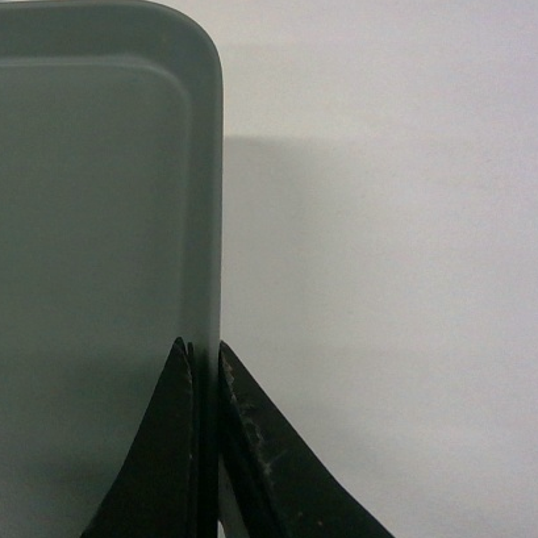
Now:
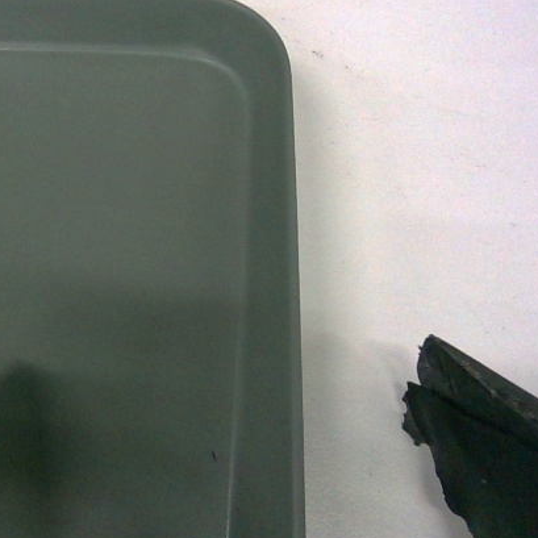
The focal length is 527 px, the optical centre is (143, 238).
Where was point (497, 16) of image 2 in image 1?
[327, 79]
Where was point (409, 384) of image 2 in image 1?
on the gripper
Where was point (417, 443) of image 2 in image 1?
moved
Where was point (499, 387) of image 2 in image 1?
on the gripper
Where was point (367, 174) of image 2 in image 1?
[227, 189]
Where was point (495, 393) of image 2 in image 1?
on the gripper
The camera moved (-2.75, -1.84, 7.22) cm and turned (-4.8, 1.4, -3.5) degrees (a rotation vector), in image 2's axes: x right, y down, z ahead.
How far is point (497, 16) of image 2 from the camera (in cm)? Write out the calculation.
Same point in image 1: (327, 79)
Lens distortion: small
With the camera's turn undone = (327, 79) rotated by (4.8, -1.4, 3.5) degrees = (329, 43)
Disparity in x = 329 − 497 = -168 px
Pixels from centre = 329 − 143 = 186 px
Depth = (focal length × move right − pixels from centre × move ahead) / disparity = (527 × (-2.75) − 186 × 7.22) / (-168) = (-1449.25 − 1342.92) / (-168) = -2792.17 / (-168) = 16.6 cm
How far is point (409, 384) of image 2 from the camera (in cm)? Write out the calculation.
Same point in image 1: it moves with the camera, so can't triangulate
Depth ≈ 9.7 cm
